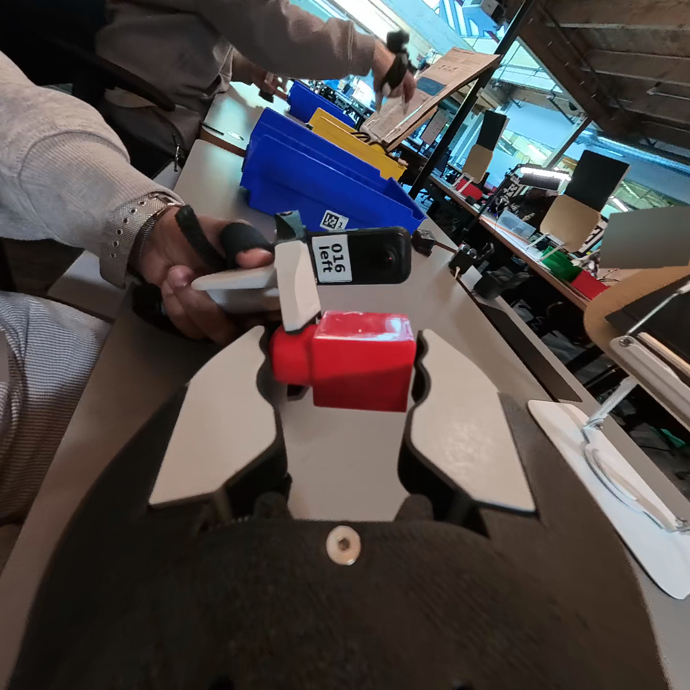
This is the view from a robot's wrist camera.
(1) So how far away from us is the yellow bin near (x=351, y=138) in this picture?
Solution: 76.6 cm
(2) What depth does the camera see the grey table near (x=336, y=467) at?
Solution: 21.2 cm
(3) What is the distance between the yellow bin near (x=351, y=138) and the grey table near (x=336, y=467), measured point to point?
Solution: 84.4 cm
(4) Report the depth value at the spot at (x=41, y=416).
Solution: 23.8 cm
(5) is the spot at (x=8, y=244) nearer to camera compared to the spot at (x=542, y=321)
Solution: yes
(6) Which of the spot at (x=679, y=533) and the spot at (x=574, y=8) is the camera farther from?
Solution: the spot at (x=574, y=8)
